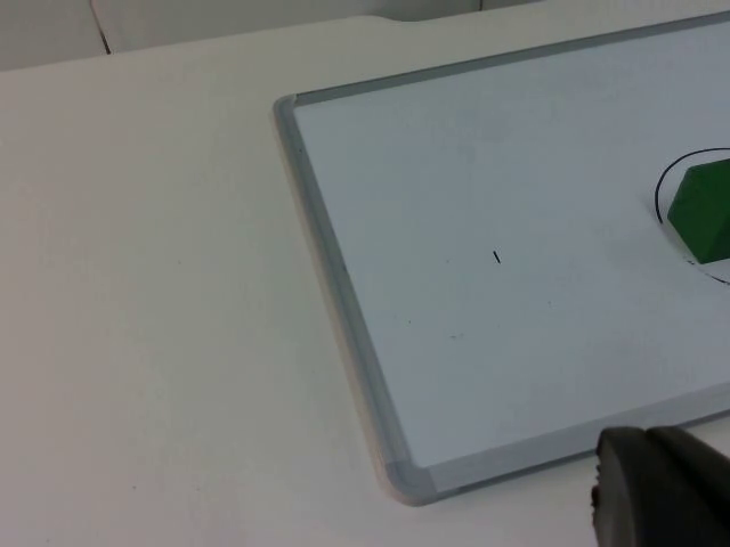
Input: Please tell me the depth of point (x=191, y=87) as seen from the camera. Tell me briefly.
Output: Approximately 26 in.
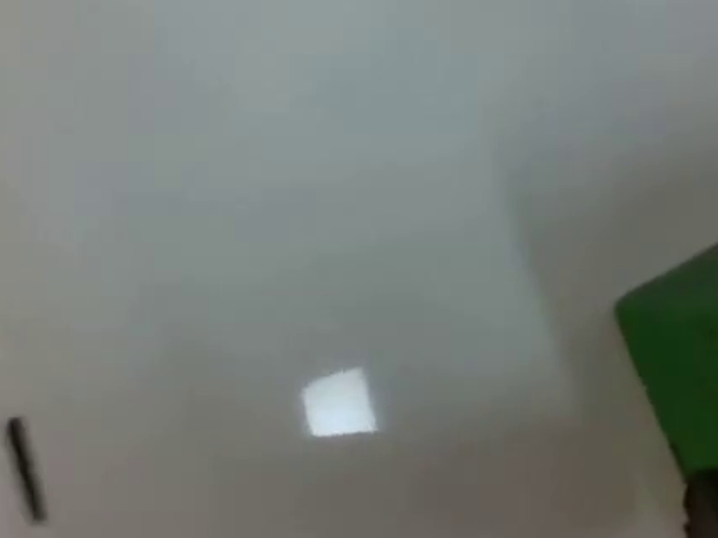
Input: Please tell me the depth of point (x=7, y=261) as seen from the camera. Tell me briefly.
Output: Approximately 5 in.
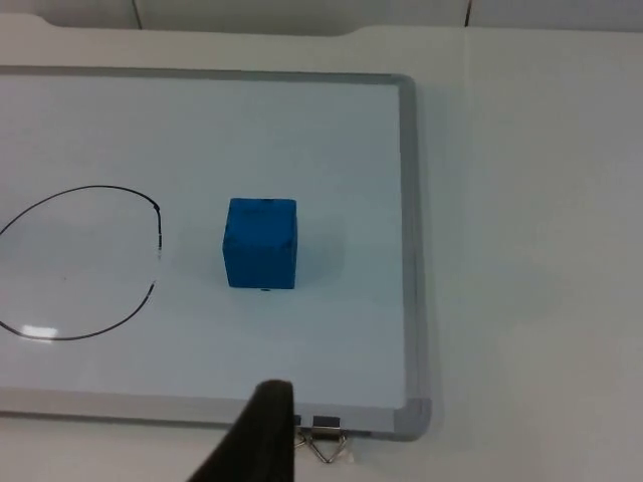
Input: Please tell me the depth of point (x=337, y=448) as seen from the camera. Tell me briefly.
Output: Approximately 15 in.
